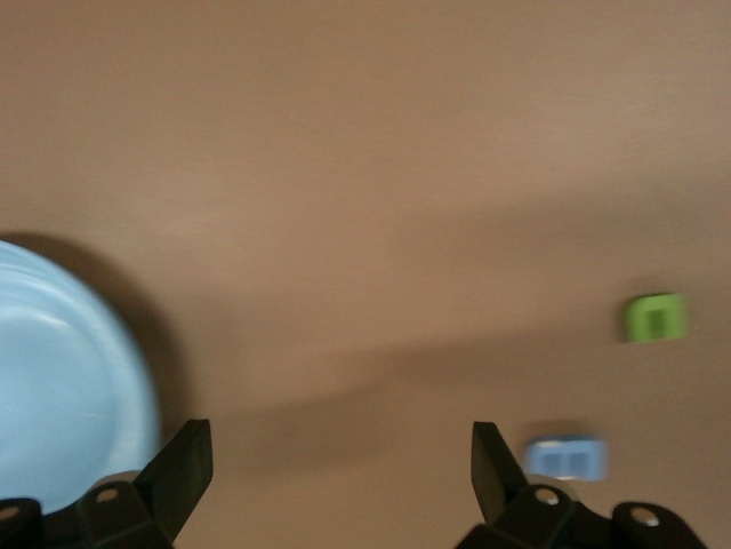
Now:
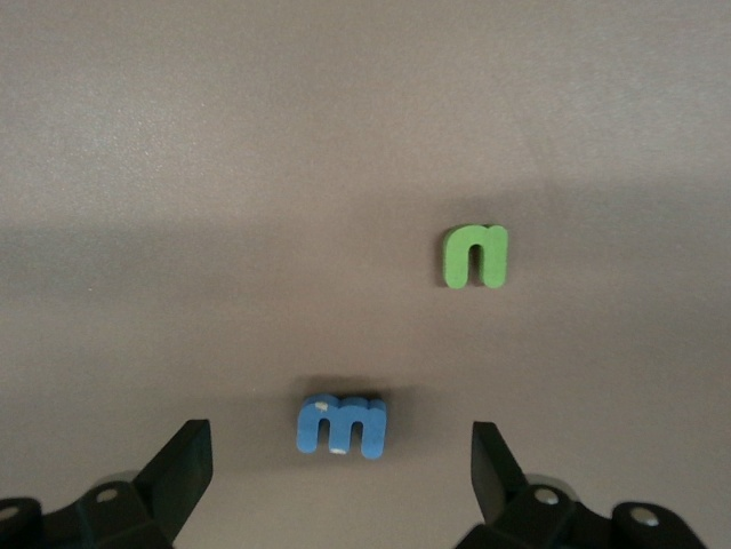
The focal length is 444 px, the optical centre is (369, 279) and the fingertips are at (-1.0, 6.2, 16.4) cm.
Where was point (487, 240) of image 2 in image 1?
[662, 306]
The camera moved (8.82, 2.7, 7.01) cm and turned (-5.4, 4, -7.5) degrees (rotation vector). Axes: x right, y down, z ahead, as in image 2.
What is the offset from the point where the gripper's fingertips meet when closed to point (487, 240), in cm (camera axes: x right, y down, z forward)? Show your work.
Same point in image 1: (662, 306)
Lens distortion: small
Without the rotation = (662, 306) rotated by (5.4, -4, 7.5) degrees = (615, 298)
Disparity in x = 615 − 487 = 128 px
Pixels from centre = 615 − 369 = 246 px
Depth = (focal length × move right − pixels from centre × move ahead) / disparity = (444 × 8.82 − 246 × 7.01) / 128 = (3916.08 − 1724.46) / 128 = 2191.62 / 128 = 17.1 cm
Right of the camera = (x − centre x) × depth / focal length = (487 − 369) × 17.1 / 444 = 4.5 cm
Down from the camera = (y − centre y) × depth / focal length = (240 − 279) × 17.1 / 444 = -1.5 cm
From the fingertips = (right, down, depth) − fingertips = (4.5, -1.5, 17.1) − (-1.0, 6.2, 16.4) = (5.5, -7.7, 0.7) cm
Between the fingers? no
